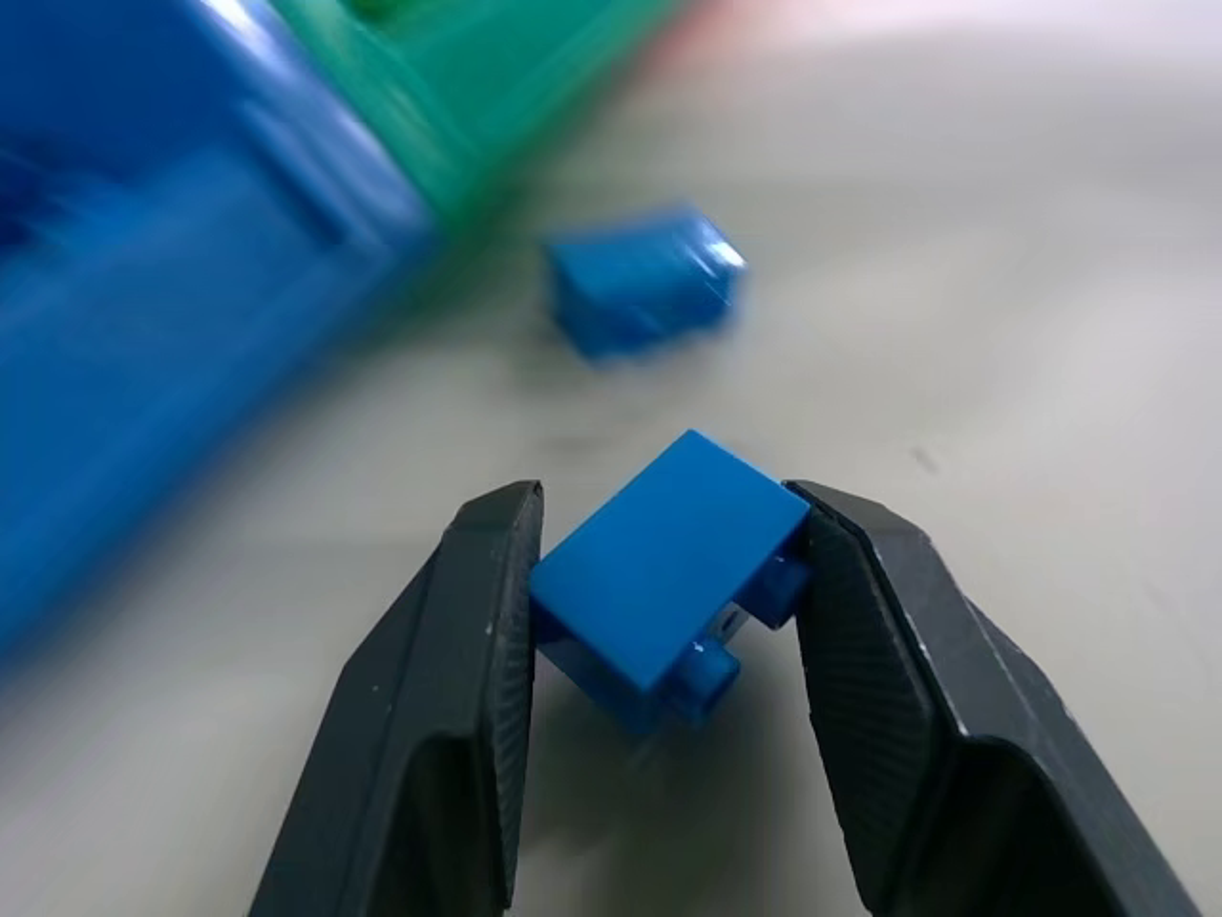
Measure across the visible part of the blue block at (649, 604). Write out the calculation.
Physical size ≈ 3.5 cm
Edges: (580, 686), (762, 474)
Apparent size = √((762 - 580)² + (686 - 474)²) = 279 px
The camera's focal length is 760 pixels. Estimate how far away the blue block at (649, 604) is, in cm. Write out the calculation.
Distance from the camera = focal length · physical size / apparent size = 760 · 3.5 / 279 = 9.5 cm
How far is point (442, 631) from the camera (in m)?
0.070
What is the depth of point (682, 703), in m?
0.087
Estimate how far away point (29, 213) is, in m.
0.136
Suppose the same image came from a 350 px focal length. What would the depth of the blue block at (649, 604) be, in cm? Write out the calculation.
Distance from the camera = focal length · physical size / apparent size = 350 · 3.5 / 279 = 4.4 cm
